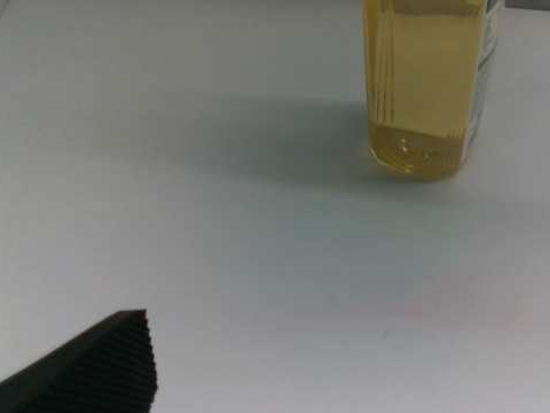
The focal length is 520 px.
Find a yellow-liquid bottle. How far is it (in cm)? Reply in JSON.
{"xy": [430, 36], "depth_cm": 22.5}
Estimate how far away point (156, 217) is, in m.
0.302
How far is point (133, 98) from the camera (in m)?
0.367
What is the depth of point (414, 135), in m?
0.278
